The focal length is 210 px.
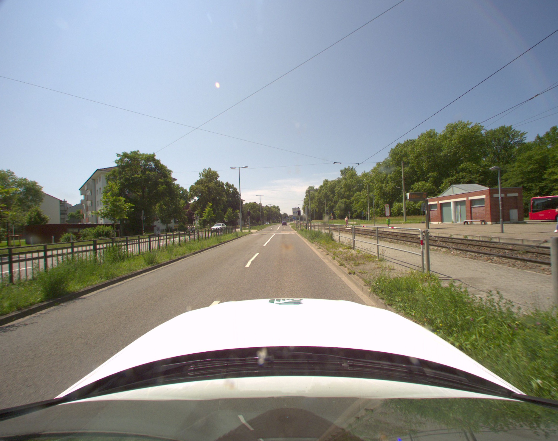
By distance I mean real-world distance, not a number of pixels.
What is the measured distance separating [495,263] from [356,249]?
3823 millimetres

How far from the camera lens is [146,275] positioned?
6.06m

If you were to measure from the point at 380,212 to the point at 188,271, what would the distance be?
68.5m

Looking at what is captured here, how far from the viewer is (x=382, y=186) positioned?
209 ft

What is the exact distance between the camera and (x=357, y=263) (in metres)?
5.91

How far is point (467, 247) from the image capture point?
363 inches

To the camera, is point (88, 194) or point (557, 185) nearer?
point (557, 185)

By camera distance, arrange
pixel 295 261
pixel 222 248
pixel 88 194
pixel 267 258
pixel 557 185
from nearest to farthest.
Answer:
pixel 295 261, pixel 267 258, pixel 222 248, pixel 557 185, pixel 88 194

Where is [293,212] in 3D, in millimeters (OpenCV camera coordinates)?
(2517, -1616, 50995)

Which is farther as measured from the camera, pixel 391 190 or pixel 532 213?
pixel 391 190

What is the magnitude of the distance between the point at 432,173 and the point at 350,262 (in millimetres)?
57228

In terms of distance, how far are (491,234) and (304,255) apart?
10.6 metres

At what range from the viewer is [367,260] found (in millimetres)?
6178

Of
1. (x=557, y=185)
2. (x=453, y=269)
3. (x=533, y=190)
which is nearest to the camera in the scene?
(x=453, y=269)

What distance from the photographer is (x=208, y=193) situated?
2118 inches

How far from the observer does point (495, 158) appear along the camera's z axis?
74.4m

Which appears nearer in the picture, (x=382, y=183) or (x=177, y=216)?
(x=177, y=216)

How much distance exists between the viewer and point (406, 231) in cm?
1826

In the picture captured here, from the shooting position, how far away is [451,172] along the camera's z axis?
49.1 meters

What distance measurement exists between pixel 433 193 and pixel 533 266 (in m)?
56.4

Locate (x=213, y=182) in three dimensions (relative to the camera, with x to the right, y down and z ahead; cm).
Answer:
(-2088, -1084, 6292)

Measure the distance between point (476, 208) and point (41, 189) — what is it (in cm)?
9426

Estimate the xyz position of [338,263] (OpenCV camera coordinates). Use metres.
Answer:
(1.72, 1.34, 6.42)
